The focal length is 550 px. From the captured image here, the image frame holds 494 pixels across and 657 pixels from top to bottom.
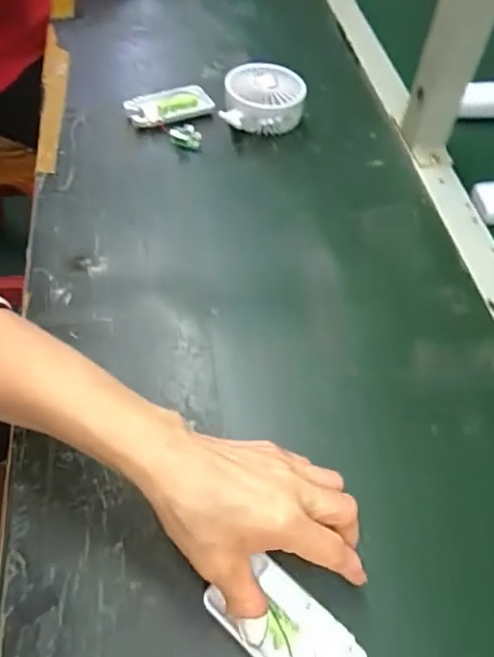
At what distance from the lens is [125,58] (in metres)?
0.717

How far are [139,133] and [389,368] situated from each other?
14.85 inches

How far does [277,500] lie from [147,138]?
45.7 centimetres

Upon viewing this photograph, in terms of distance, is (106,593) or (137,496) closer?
(106,593)

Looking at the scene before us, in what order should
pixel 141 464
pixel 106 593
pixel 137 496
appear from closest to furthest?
1. pixel 141 464
2. pixel 106 593
3. pixel 137 496

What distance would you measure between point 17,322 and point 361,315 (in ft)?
0.952

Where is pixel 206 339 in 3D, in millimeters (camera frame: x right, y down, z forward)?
(-32, 10, 453)

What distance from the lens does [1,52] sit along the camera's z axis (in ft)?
2.515

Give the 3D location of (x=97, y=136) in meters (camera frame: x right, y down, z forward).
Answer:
(-0.163, -0.210, 0.612)

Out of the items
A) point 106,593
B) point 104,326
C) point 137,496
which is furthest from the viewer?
point 104,326

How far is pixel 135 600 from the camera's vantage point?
13.16 inches

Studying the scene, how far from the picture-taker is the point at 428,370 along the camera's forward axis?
0.454 metres

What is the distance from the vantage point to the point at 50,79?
64.2cm

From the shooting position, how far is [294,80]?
62.0 centimetres

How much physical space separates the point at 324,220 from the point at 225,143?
148mm

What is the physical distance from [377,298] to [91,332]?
256mm

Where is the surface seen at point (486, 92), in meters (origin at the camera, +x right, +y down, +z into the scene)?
(0.293, -0.286, 0.664)

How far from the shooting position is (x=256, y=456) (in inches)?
12.40

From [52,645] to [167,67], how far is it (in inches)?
24.79

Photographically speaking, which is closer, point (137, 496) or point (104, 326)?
point (137, 496)

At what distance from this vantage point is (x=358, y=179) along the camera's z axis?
0.595 metres

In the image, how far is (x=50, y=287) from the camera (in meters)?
0.471
